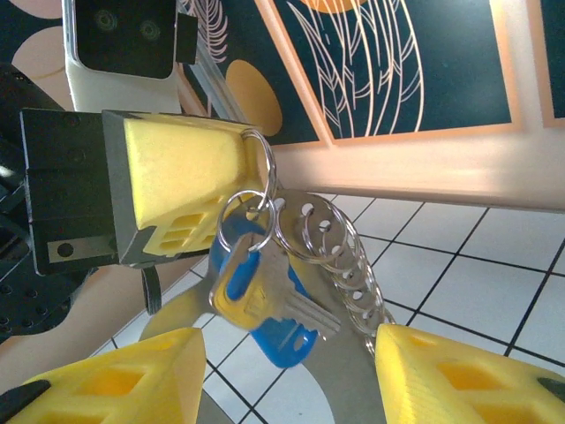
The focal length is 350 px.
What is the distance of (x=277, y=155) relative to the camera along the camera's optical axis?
847 mm

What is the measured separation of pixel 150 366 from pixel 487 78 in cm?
47.7

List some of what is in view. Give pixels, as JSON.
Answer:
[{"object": "keyring", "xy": [306, 256]}, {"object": "keys", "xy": [252, 288]}]

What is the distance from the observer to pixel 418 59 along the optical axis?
0.46 meters

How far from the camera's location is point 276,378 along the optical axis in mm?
424

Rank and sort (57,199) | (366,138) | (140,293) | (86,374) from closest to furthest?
(86,374)
(57,199)
(366,138)
(140,293)

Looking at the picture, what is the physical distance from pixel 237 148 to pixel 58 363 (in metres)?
0.79

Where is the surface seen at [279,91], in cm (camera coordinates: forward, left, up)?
(69.2, 0.6, 24.7)

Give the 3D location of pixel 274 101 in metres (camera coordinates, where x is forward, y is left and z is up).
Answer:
(0.724, 0.017, 0.238)

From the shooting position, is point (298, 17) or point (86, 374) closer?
point (86, 374)

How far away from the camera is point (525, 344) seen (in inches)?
12.63

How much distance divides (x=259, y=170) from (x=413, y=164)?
52.3 centimetres

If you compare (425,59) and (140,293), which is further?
(140,293)

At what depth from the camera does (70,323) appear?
68.7 centimetres

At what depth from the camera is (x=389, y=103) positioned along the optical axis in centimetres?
53.1

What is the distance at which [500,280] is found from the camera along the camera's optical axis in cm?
38.7

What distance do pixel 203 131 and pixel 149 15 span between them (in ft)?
0.30

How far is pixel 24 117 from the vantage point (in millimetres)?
131
